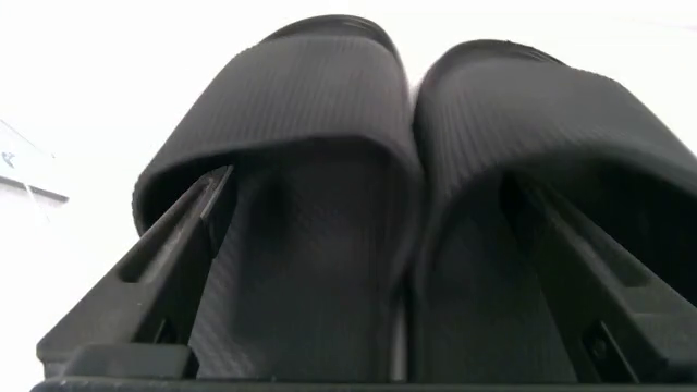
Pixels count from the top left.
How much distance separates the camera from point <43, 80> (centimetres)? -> 48 centimetres
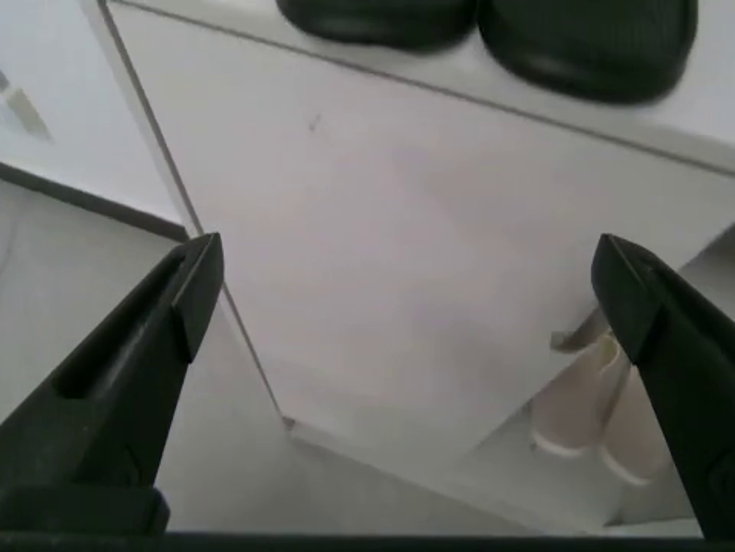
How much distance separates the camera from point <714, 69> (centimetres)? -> 17 centimetres
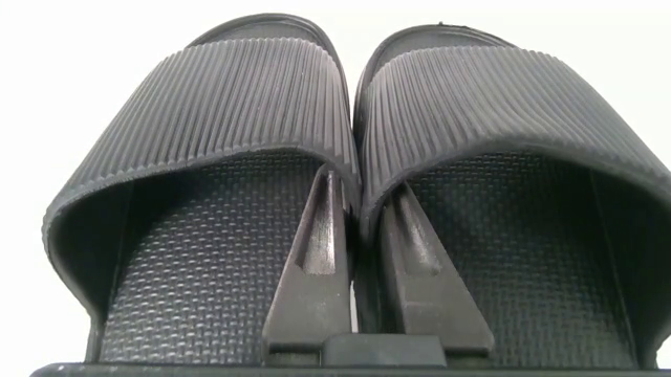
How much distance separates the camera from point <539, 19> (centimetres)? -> 26 centimetres
